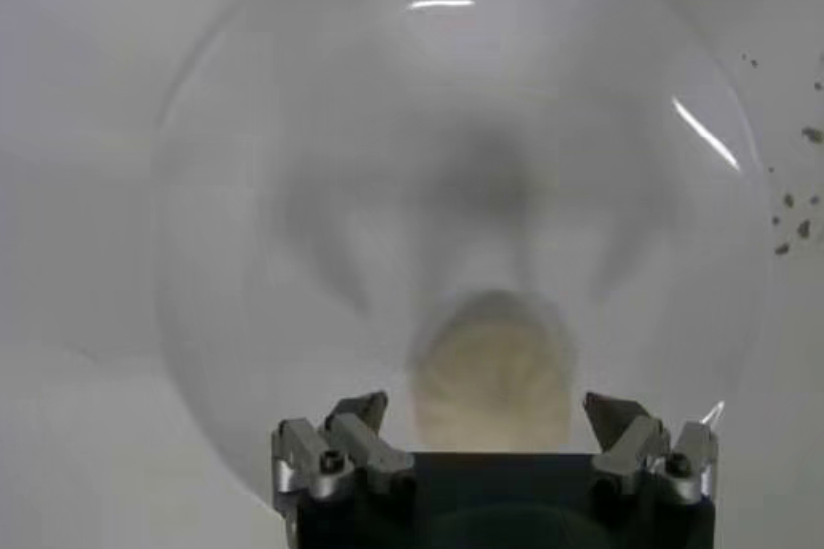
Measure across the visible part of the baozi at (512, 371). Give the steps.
Actual size ≈ 9.0 cm
Edges: (411, 371), (572, 371)
Size in the image = 572 - 411 = 161 px
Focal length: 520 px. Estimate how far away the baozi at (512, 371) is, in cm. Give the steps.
Distance = focal length * actual size / size in the image = 520 * 9.0 / 161 = 29.1 cm
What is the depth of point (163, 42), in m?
0.259
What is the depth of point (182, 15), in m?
0.259
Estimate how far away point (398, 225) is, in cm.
27.7
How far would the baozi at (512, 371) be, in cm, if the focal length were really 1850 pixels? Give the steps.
Distance = focal length * actual size / size in the image = 1850 * 9.0 / 161 = 103.4 cm
